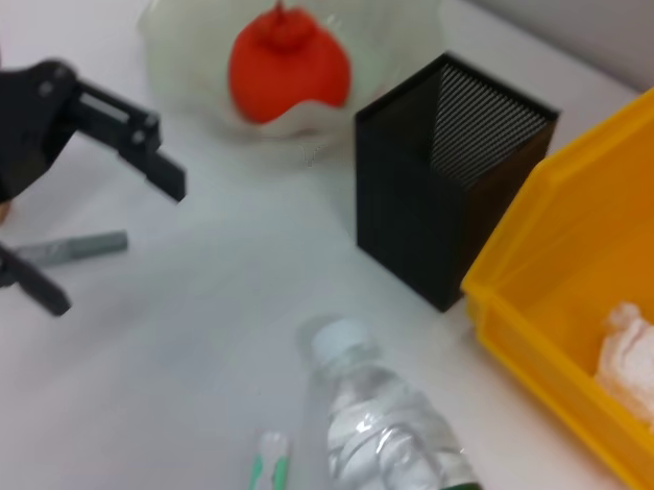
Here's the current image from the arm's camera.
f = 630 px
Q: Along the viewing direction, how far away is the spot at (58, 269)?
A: 39.7 cm
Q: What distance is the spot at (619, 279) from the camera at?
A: 37.5 cm
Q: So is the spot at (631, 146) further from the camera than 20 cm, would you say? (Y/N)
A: Y
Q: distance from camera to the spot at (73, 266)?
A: 39.8 cm
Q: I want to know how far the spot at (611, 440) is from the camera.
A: 27.6 cm
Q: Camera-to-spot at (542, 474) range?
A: 31.0 cm
